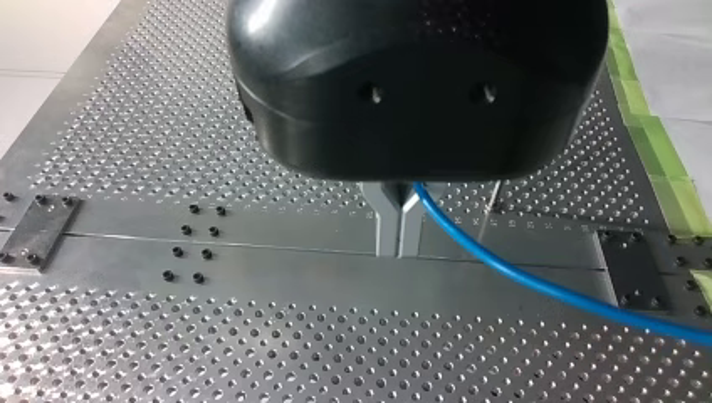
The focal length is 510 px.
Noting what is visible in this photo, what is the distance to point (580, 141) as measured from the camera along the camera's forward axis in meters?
0.664

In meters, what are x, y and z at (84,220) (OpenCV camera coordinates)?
(-0.303, 0.004, 0.560)

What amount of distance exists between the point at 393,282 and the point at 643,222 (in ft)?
0.980

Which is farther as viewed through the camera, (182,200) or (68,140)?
(68,140)

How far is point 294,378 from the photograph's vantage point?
45.0 centimetres

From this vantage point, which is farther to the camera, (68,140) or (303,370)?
(68,140)

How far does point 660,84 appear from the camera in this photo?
75.5 cm

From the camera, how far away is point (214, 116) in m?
0.682

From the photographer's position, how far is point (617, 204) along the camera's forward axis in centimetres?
59.4

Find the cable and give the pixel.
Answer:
[539,282]

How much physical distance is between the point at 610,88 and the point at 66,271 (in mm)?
734

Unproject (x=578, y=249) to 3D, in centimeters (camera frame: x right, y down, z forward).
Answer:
(23.3, 3.4, 55.1)

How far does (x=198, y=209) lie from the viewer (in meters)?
0.574

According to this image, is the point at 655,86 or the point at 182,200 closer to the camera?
the point at 182,200

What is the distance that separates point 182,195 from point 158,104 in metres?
0.181

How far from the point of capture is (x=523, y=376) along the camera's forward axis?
17.91 inches

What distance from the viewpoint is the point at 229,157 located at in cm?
63.1

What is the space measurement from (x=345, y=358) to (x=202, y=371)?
5.02 inches
